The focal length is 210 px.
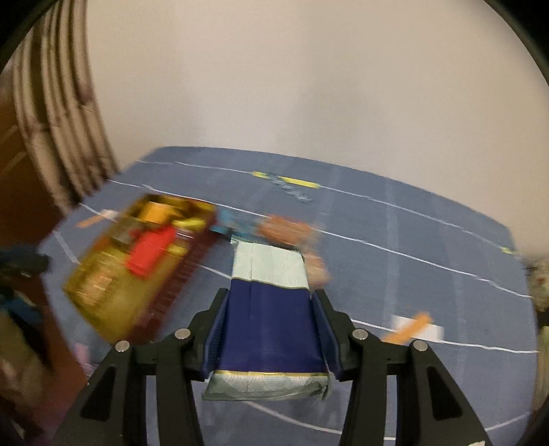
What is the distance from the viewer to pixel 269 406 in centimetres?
15.5

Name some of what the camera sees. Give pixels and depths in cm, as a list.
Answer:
- tin (113, 309): 23.0 cm

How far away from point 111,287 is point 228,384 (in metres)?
0.298

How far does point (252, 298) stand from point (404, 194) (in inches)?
16.84

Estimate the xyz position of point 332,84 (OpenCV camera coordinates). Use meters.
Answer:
(0.130, -0.320, 0.344)

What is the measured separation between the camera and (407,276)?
9.73 inches

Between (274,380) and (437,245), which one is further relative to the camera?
(437,245)

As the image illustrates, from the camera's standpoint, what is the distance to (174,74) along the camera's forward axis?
1.457ft

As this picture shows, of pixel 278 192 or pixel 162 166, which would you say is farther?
pixel 162 166

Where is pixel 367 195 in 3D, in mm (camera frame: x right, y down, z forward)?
(193, -82, 381)

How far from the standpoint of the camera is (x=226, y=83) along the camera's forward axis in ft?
1.402

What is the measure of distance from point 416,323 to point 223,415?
9.53 inches

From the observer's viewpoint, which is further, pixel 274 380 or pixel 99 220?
pixel 99 220

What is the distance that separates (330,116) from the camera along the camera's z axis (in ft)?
1.308

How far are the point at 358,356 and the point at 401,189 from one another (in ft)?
1.467

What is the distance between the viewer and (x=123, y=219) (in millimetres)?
306

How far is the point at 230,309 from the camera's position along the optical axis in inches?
3.81

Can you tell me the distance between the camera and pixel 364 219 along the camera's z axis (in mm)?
334
